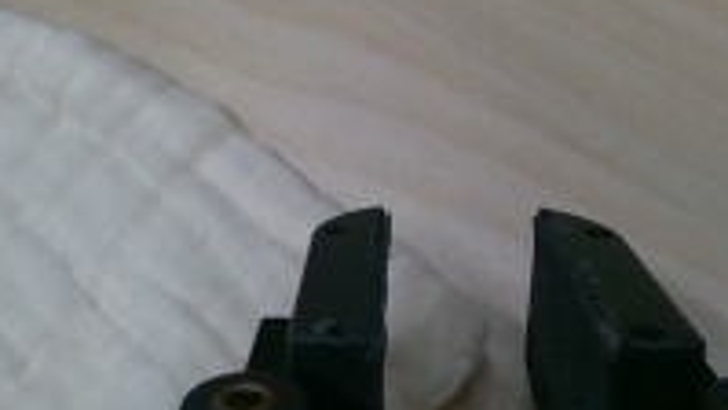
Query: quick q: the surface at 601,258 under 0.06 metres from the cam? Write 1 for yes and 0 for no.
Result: 0
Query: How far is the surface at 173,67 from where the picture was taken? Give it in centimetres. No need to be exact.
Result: Approximately 15 centimetres
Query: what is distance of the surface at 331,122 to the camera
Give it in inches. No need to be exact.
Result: Approximately 6 inches
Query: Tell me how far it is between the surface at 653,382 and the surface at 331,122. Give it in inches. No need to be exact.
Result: Approximately 3 inches
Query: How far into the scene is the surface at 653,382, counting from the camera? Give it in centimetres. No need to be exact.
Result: Approximately 7 centimetres
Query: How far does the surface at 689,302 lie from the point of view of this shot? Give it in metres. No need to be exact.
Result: Approximately 0.12 metres
